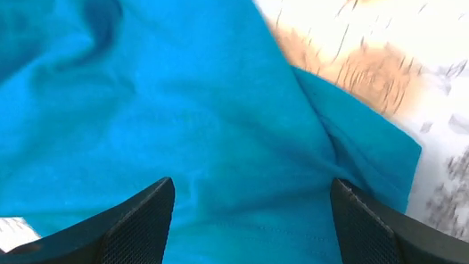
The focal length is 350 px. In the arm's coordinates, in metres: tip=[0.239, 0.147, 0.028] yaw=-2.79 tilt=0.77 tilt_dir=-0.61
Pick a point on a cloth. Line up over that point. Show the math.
Cloth: at (128, 69)
Spot straight below the gripper: (268, 174)
Gap right in the picture ≈ -0.080 m
Gap up in the picture ≈ 0.046 m
Picture right, in the arm's axes = (cos(yaw), sin(yaw)) = (cos(-2.79), sin(-2.79)) = (-0.939, -0.344)
Picture up, in the arm's axes = (-sin(yaw), cos(yaw)) = (0.344, -0.939)
Move = gap right × picture right + gap up × picture up = -0.080 × (-0.939, -0.344) + 0.046 × (0.344, -0.939) = (0.091, -0.016) m
Goal = tip + move = (0.239, 0.147) + (0.091, -0.016) = (0.330, 0.131) m
Length of the move = √(0.091² + (-0.016)²) = 0.092 m
Already lined up (within 0.02 m)? 0.092 ≥ 0.02, so no
